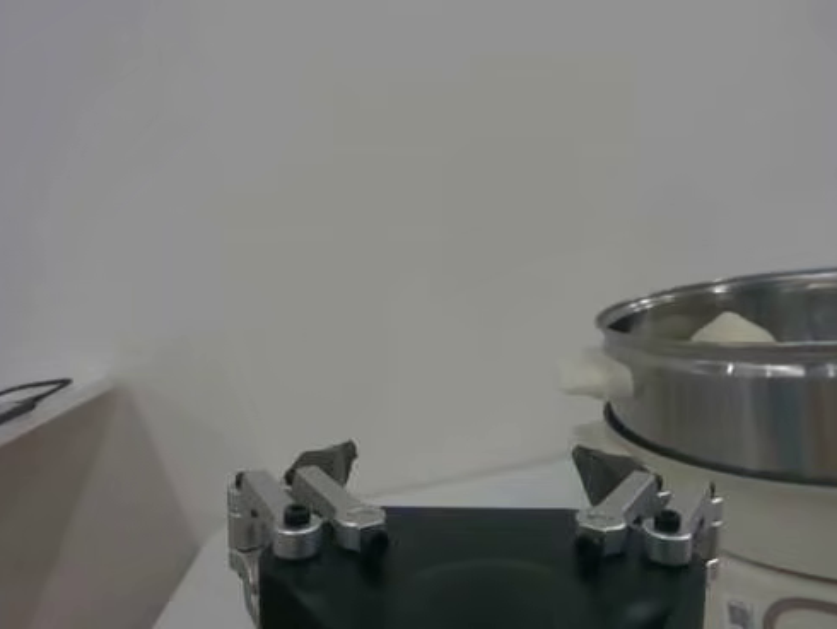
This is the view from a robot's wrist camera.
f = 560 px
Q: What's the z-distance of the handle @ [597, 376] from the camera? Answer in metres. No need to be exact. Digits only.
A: 0.38
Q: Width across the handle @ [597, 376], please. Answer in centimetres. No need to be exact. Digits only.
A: 5
